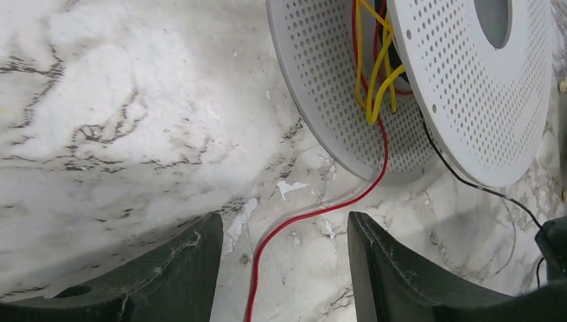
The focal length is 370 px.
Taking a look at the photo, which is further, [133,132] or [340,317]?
[340,317]

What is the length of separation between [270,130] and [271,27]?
4.8 cm

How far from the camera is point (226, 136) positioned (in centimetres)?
16.0

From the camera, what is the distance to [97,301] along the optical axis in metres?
0.063

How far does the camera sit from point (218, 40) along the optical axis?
0.523ft

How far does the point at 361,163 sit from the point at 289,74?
69 mm

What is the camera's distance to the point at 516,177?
198 millimetres

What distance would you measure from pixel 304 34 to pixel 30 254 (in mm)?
148

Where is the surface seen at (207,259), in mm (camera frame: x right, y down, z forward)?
(-24, 32, 122)

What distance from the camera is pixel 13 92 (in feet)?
0.377

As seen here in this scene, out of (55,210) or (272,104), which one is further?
(272,104)

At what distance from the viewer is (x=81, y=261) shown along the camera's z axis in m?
0.124

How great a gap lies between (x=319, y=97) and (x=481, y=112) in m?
0.079

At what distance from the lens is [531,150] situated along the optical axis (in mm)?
217

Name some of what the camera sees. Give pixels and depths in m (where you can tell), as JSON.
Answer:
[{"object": "spool", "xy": [454, 74], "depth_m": 0.154}, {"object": "thin black wire", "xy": [471, 183]}]

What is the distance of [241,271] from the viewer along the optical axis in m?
0.162

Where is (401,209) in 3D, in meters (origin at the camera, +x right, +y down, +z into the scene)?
(0.078, 0.032, 0.242)

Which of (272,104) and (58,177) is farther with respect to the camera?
(272,104)
